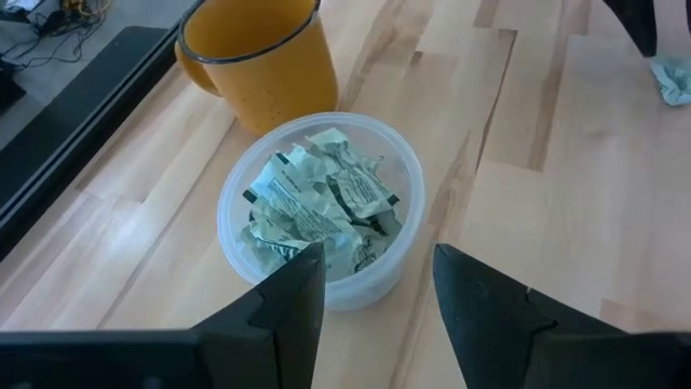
the translucent cup @ column 320, row 209 forward offset from fingertips along the approach axis ... 2.3 in
TCP line-up move for the amber mug @ column 259, row 59 ... 2.8 in to the left; 2.5 in up
the translucent cup @ column 320, row 209 side relative to gripper (left/right) ... left
